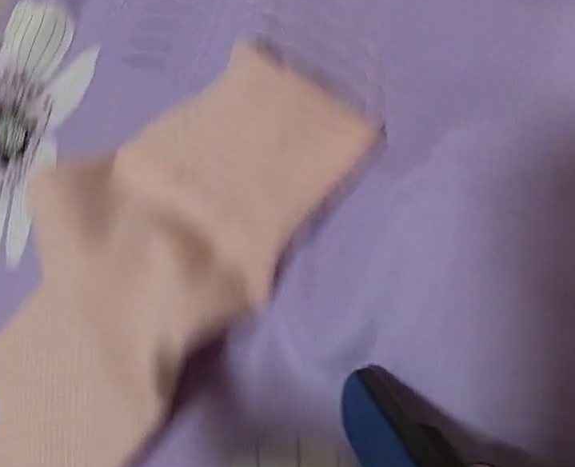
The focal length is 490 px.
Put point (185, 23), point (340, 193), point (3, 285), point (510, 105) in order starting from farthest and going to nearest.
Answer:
point (3, 285) → point (185, 23) → point (340, 193) → point (510, 105)

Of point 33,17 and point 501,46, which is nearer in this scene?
point 501,46

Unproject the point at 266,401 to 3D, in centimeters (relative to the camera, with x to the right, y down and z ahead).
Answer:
(-0.5, 4.9, 13.8)

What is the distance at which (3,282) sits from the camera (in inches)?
12.46

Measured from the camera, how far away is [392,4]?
14.8 centimetres

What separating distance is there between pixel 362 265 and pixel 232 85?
9.1 centimetres

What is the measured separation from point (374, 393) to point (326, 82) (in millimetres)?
102

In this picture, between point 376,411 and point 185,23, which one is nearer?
point 376,411

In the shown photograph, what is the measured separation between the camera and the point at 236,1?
210mm

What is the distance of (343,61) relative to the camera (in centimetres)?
15.6

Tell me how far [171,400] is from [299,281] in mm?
65

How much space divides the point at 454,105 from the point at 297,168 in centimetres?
5.3

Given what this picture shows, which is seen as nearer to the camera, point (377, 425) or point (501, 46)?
point (377, 425)

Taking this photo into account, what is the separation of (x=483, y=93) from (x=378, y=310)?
0.209 ft

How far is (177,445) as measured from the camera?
6.11 inches

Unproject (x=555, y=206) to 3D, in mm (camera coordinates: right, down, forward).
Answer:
(63, -6, 102)

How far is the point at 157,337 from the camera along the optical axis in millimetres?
158

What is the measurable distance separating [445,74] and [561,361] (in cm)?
8.1

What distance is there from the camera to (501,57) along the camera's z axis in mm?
118

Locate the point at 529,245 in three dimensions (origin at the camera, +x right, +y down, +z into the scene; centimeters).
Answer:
(5.7, 0.2, 10.4)

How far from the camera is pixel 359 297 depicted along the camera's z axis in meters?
0.13

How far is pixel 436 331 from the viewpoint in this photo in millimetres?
113

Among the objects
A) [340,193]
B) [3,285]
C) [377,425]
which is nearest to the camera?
[377,425]
